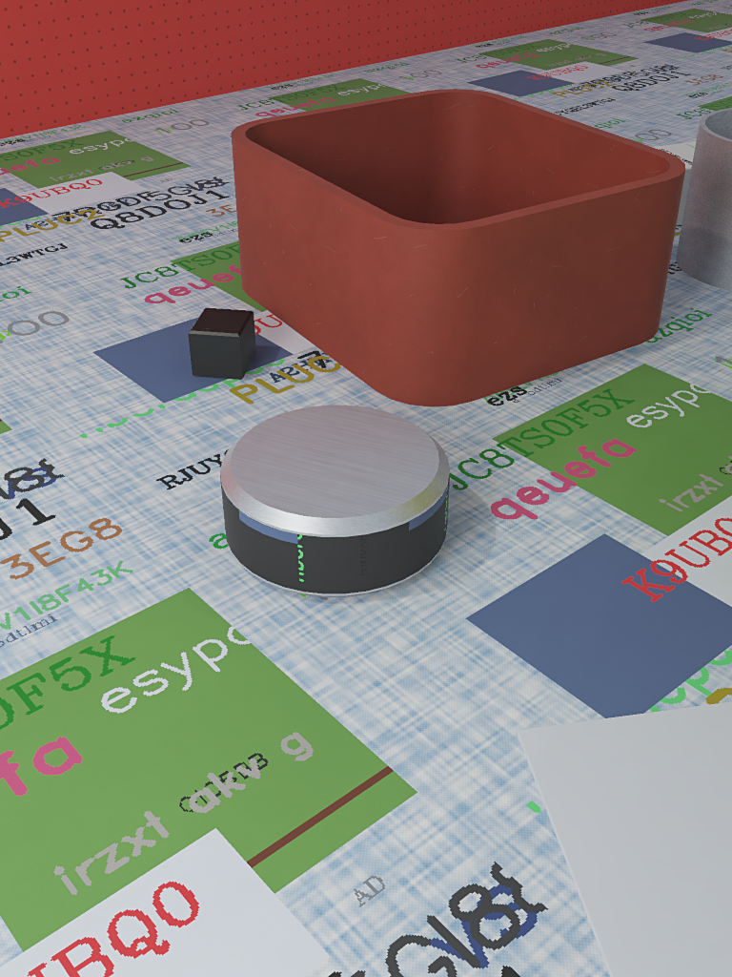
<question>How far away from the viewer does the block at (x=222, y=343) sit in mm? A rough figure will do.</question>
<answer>503</answer>
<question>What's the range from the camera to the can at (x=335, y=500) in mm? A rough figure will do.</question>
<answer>368</answer>
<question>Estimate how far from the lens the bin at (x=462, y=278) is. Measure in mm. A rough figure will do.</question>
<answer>458</answer>
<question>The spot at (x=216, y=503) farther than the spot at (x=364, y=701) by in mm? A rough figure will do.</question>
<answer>91</answer>
